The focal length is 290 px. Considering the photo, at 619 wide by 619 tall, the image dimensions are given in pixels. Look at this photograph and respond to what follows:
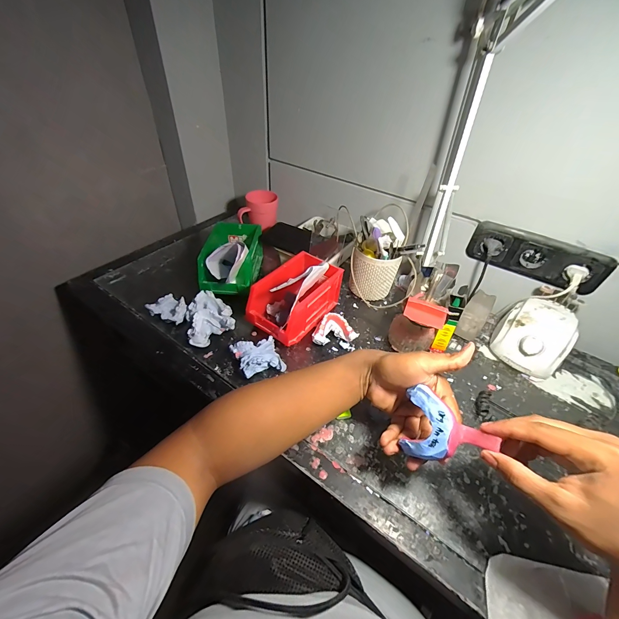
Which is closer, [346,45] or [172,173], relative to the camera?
[346,45]

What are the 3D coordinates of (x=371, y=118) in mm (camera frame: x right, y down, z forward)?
(164, -503, 774)

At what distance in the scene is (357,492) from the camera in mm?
369

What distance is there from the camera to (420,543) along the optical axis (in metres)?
0.338

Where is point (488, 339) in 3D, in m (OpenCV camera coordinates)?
(0.342, 0.058, 0.564)

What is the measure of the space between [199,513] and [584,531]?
36.2 cm

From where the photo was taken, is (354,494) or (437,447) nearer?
(437,447)

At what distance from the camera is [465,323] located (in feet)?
1.869

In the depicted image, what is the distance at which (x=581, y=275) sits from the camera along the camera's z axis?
506 millimetres

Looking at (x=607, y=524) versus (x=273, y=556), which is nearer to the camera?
(x=607, y=524)

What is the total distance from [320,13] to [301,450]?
2.732 feet

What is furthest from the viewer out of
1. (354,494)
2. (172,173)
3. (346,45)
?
(172,173)

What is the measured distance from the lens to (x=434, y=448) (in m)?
0.305

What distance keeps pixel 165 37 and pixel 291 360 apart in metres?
0.653

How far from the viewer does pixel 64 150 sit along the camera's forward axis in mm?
502

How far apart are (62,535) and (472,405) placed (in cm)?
50.4

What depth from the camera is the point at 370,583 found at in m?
0.368

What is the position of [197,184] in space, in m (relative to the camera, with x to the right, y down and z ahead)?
(-0.287, -0.319, 0.754)

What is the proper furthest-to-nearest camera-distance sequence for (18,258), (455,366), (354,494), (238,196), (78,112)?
(238,196) → (18,258) → (78,112) → (354,494) → (455,366)

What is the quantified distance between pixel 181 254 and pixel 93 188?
0.687ft

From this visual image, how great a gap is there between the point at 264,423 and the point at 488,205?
841 millimetres

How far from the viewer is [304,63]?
65.5cm

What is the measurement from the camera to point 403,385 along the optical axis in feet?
1.135
